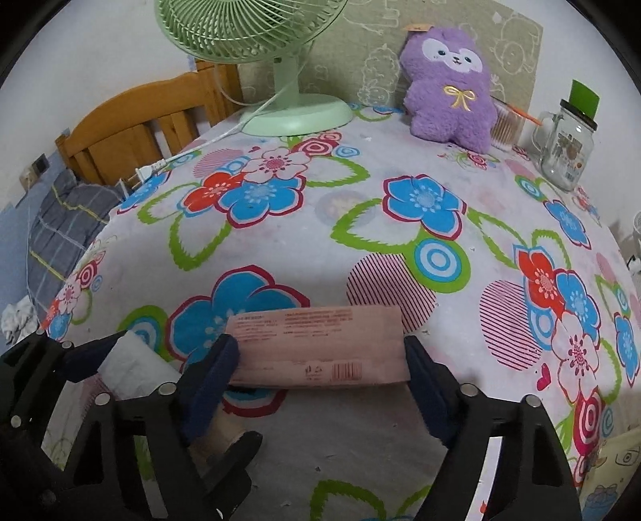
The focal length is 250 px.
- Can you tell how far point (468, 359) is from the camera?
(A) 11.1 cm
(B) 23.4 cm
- A
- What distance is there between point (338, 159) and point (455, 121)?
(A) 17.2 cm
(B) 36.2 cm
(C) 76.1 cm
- A
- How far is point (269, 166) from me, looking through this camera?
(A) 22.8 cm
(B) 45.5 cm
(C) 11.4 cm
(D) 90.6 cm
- A
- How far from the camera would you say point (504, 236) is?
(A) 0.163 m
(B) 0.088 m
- A
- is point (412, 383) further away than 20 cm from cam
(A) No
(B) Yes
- A
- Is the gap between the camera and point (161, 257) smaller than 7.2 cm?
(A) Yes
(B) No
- B
